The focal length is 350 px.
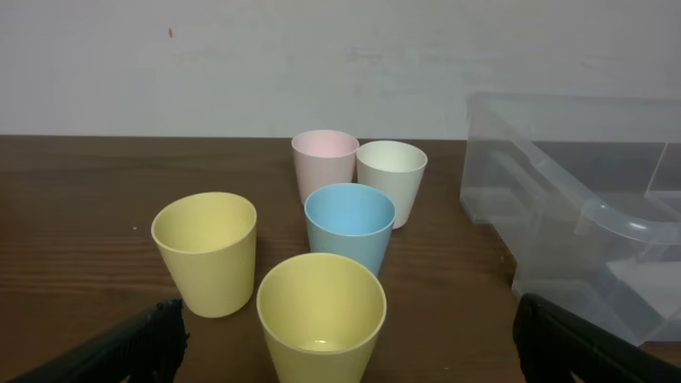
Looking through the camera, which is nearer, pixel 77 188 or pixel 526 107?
pixel 526 107

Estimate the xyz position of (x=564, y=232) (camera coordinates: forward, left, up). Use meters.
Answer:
(0.259, -0.167, -0.030)

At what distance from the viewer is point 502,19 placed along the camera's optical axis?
514 mm

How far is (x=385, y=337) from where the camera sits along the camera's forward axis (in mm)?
280

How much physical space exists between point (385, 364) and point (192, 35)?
1.653 feet

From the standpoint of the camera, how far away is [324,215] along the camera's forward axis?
31.3 centimetres

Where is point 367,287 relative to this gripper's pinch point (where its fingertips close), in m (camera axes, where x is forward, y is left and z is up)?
(0.129, -0.016, -0.028)

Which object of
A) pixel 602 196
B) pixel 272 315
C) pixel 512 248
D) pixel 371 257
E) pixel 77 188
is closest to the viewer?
pixel 272 315

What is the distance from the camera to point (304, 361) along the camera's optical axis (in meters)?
0.18

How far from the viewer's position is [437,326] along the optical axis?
11.52 inches

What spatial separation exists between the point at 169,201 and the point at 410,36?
0.41 meters

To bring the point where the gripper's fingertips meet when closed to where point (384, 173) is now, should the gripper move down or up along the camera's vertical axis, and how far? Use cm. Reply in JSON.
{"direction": "up", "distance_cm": 5.2}

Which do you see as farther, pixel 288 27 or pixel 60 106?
pixel 60 106

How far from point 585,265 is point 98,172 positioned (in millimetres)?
575

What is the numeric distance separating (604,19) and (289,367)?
651mm

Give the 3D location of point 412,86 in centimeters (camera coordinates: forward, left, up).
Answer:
(56.3, -11.2, 17.2)

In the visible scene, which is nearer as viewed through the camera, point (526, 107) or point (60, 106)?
point (526, 107)

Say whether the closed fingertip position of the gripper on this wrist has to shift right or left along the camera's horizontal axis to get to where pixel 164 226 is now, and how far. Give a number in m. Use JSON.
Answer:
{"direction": "left", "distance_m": 0.133}

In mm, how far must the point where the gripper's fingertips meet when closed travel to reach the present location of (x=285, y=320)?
162

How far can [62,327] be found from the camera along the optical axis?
275mm

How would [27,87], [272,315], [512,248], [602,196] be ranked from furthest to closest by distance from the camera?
1. [27,87]
2. [602,196]
3. [512,248]
4. [272,315]

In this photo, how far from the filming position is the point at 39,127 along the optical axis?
1.854ft

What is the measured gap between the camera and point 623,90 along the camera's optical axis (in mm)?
584

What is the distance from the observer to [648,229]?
0.20 m

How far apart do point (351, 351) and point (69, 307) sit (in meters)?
0.26

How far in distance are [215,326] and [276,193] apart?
205 millimetres

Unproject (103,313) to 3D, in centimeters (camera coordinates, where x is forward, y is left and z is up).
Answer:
(28.7, 20.1, -10.2)
